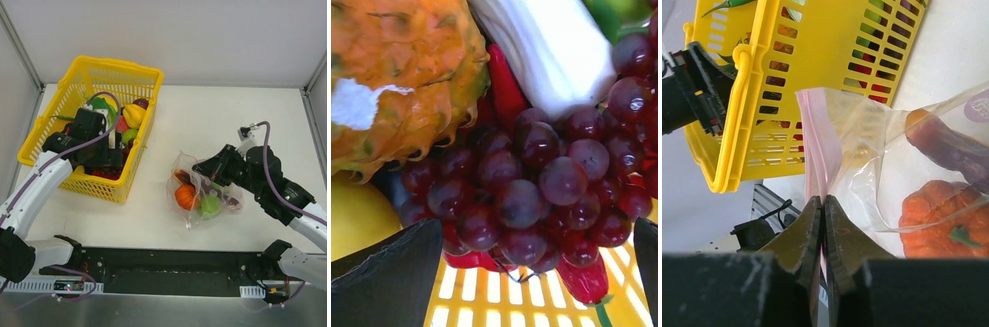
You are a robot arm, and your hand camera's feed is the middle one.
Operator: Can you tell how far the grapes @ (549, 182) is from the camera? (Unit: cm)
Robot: 13.6
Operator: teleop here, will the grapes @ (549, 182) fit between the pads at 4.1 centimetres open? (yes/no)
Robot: Yes.
